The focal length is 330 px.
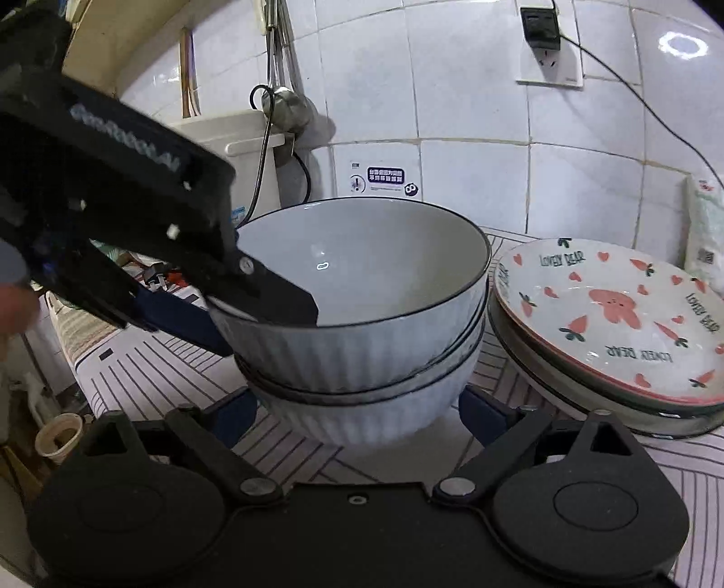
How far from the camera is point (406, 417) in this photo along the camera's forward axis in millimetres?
106

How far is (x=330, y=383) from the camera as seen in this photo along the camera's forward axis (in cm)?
10.0

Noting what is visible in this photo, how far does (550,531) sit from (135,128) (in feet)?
0.400

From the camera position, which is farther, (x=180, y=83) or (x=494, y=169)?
(x=180, y=83)

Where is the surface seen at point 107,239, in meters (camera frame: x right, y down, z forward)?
(-0.079, -0.024, 0.084)

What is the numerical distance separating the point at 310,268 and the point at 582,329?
17.0 centimetres

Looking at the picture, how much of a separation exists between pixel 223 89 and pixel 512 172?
0.578 metres

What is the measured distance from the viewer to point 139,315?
14.0 cm

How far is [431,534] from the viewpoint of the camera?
46 millimetres

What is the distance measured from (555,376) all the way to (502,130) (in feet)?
1.121

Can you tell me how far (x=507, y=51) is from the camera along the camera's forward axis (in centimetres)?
28.0

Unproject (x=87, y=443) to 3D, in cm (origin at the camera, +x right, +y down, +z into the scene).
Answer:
(-6.8, 3.2, 6.1)

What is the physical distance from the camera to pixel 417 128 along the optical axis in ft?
1.325

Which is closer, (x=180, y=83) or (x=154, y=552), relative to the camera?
(x=154, y=552)

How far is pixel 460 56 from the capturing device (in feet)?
1.037

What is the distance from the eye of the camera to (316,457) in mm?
159

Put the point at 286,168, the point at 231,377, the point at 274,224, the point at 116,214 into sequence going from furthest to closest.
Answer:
the point at 286,168 → the point at 231,377 → the point at 274,224 → the point at 116,214

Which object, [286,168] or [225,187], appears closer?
[225,187]

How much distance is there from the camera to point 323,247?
166 mm

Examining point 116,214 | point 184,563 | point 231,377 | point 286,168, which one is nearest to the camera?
point 184,563

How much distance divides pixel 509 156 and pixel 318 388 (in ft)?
1.281

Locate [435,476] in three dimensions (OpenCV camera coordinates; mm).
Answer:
(37, 76, 142)

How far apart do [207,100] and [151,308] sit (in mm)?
682
